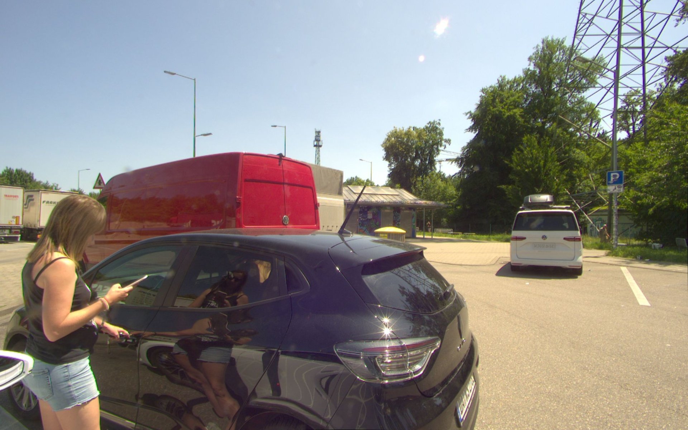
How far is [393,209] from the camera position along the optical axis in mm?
30112

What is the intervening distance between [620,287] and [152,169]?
10435mm

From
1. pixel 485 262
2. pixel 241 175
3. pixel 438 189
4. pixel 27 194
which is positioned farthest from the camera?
pixel 438 189

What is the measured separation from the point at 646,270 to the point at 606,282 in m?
3.74

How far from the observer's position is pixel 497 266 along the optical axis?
1258cm

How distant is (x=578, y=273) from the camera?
31.7 feet

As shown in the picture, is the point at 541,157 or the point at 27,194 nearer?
the point at 27,194

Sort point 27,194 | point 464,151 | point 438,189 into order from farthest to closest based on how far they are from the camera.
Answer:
1. point 464,151
2. point 438,189
3. point 27,194

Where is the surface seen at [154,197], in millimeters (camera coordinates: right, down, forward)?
(-3359, -414, 6212)

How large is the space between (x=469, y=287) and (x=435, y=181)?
4186cm

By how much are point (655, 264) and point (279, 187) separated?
14262mm

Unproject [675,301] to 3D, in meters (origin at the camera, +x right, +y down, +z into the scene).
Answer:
(6.38, 1.48, 6.77)

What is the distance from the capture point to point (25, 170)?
224 ft

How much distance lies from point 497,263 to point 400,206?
1541 centimetres

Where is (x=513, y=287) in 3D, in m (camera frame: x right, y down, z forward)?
(3.99, 1.50, 8.30)

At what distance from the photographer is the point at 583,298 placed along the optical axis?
7025mm

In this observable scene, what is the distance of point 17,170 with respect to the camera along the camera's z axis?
6754 cm

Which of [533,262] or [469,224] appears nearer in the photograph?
[533,262]

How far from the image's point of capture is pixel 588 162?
54.0m

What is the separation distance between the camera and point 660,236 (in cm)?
2519

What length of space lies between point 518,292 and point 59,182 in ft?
303

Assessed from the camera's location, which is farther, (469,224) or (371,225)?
(469,224)

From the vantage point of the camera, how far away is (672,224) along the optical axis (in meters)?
24.5
